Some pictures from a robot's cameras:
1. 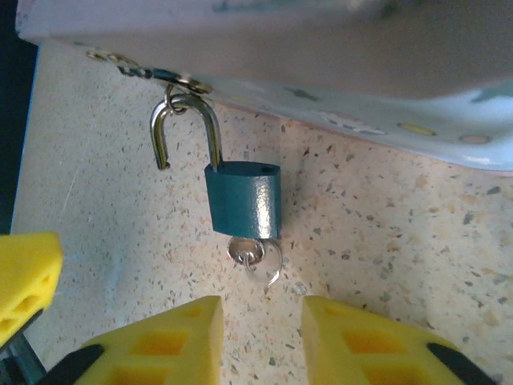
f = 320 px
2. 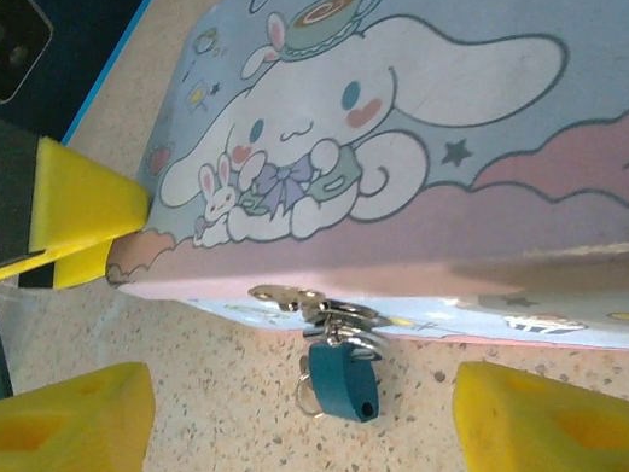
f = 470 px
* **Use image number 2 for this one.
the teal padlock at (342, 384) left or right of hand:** right
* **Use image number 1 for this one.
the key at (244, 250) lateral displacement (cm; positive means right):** -0.7
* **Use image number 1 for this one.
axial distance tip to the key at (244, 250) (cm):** 3.3
